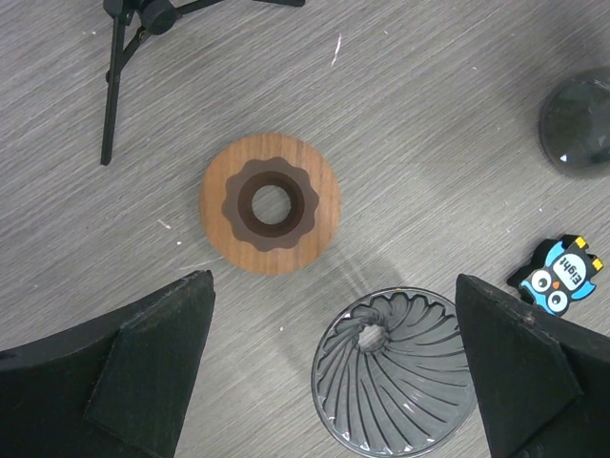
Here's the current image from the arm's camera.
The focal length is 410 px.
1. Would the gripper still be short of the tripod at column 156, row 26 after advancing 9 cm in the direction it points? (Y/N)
Y
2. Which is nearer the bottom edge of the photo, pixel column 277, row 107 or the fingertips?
the fingertips
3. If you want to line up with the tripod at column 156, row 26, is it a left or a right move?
left
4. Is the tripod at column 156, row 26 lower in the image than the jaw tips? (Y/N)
N
